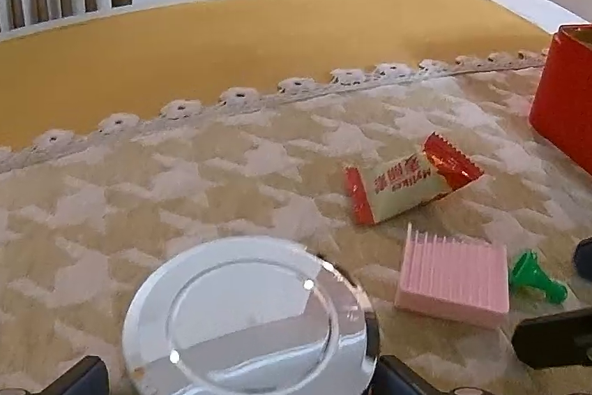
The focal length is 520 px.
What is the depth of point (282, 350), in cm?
13.8
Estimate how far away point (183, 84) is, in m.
0.29
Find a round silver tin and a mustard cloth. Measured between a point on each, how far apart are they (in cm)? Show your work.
Round silver tin: pixel (247, 340), depth: about 14.1 cm
Mustard cloth: pixel (0, 94), depth: about 29.7 cm
Difference in the image plane: about 19.5 cm
Depth difference = 29.7 - 14.1 = 15.6 cm
Distance = sqrt(difference in the image plane^2 + depth difference^2) = sqrt(19.5^2 + 15.6^2) = 25.0 cm
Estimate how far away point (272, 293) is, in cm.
15.2
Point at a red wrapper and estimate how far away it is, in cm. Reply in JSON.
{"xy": [387, 188], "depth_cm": 21.4}
